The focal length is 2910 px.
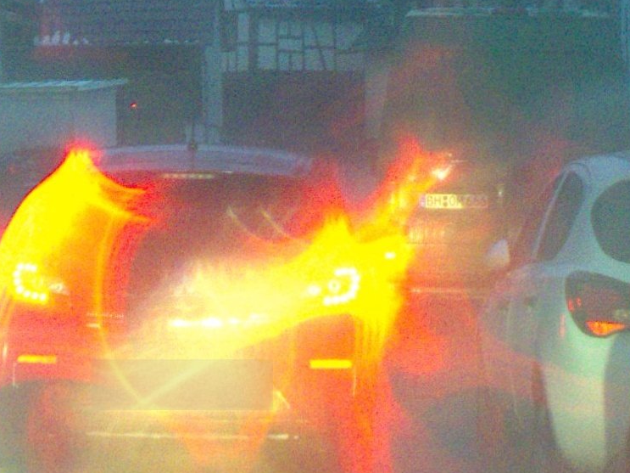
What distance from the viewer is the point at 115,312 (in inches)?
460

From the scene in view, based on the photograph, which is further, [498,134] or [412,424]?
[498,134]

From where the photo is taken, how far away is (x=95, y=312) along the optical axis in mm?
11675

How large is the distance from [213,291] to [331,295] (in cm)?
48

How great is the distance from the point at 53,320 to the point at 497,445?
6.36 feet

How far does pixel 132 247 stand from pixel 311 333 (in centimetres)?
79

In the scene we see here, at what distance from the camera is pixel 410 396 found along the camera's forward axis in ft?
38.4

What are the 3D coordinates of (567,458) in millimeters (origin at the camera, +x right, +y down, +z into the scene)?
(955, 831, 11093)

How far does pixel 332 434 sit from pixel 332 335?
1.29 ft

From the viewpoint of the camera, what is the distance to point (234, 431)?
1160 centimetres

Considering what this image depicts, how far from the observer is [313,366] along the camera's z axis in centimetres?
1162

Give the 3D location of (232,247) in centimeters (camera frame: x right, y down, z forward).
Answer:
(-33, 4, 1163)

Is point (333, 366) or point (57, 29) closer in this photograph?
point (333, 366)

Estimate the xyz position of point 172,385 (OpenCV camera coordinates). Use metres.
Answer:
(-0.57, 0.59, 11.59)

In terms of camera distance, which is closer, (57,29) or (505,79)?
(505,79)

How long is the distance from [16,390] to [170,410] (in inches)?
25.3

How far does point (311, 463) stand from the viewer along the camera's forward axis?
11.7m

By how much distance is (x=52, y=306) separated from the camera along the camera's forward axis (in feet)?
38.5

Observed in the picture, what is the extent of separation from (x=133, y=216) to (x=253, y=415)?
3.03 ft

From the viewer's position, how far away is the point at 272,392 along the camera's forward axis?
1152 centimetres

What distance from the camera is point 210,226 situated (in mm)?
11751

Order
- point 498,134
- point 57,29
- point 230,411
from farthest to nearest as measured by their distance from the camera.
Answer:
point 57,29, point 498,134, point 230,411

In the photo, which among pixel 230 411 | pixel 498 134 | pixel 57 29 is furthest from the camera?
pixel 57 29
